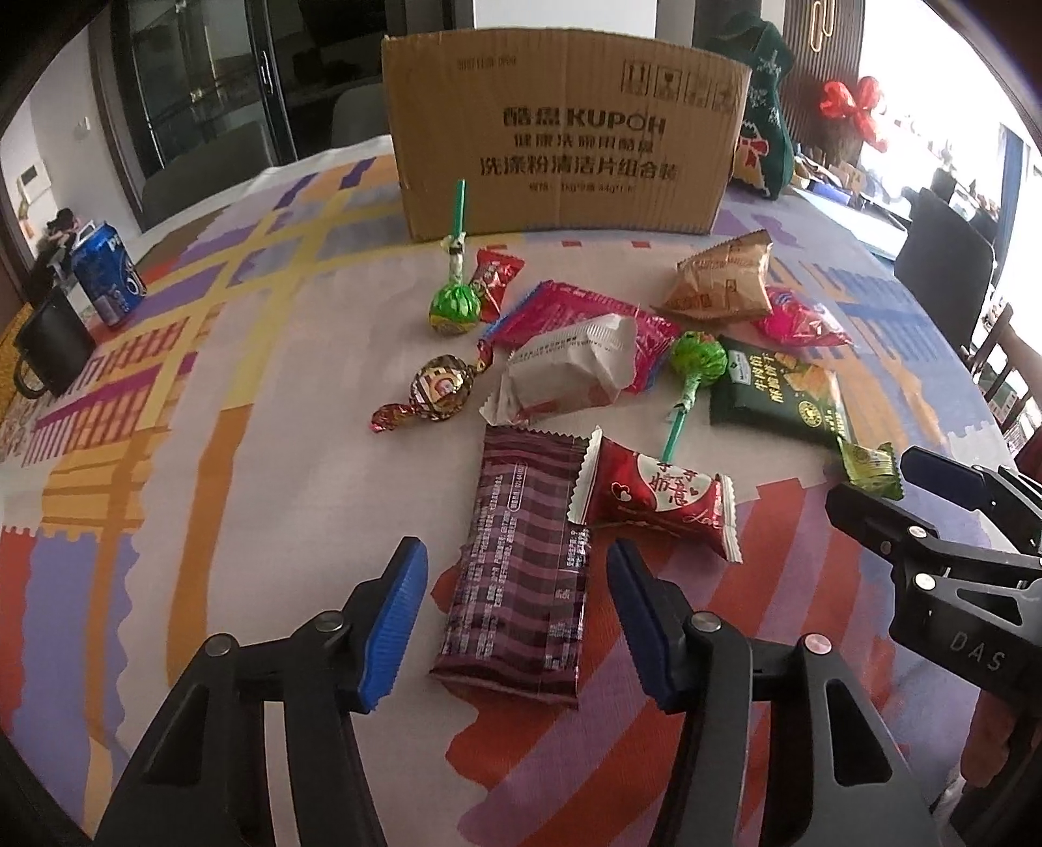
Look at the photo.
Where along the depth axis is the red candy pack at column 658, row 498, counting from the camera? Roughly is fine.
Maybe 12 centimetres.

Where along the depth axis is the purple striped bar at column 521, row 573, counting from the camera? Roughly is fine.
Maybe 12 centimetres.

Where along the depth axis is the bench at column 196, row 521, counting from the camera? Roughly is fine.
Maybe 14 centimetres.

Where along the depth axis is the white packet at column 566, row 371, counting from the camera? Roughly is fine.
Maybe 14 centimetres.

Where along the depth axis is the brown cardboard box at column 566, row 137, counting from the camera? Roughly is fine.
Maybe 19 centimetres.

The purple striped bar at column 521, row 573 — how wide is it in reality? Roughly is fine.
Around 4 centimetres, I'd say.

